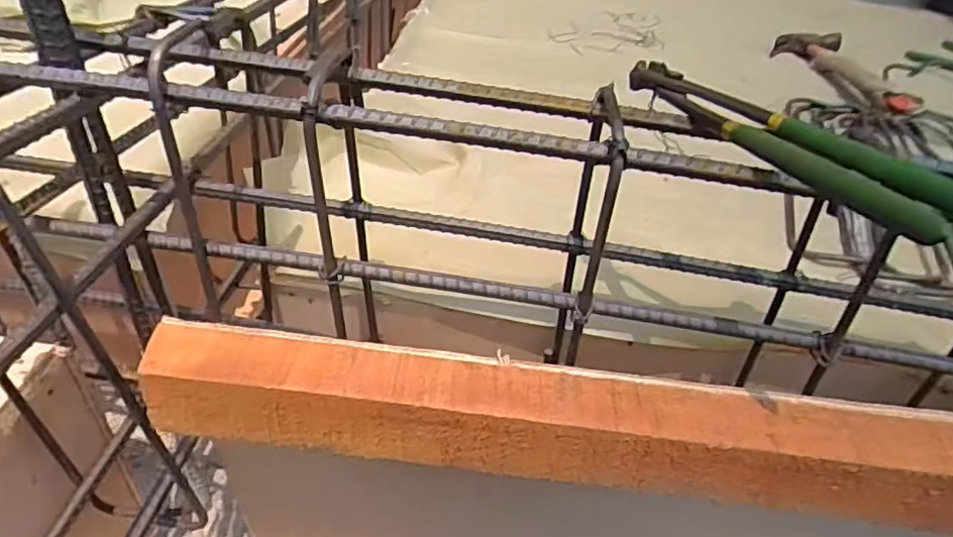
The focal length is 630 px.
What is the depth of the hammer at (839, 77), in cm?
89.6
